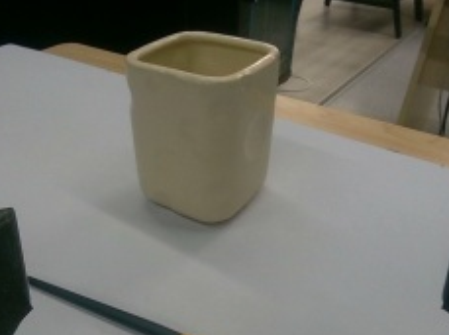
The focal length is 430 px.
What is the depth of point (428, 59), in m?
1.380
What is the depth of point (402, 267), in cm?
27.5
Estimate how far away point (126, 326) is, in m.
0.240
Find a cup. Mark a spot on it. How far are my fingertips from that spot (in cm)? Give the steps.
Where the fingertips would meet: pixel (239, 257), depth ≈ 11.2 cm
Cup: pixel (202, 120), depth ≈ 25.1 cm
Forward = object depth − fingertip depth = 25.1 − 11.2 = 13.9 cm
Right of the fingertips ≈ -1.0 cm
Down from the fingertips ≈ -7.3 cm
Distance = √(forward² + right² + down²) = √(13.9² + (-1.0)² + (-7.3)²) = 15.7 cm
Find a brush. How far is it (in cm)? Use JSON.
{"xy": [148, 328], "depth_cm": 23.5}
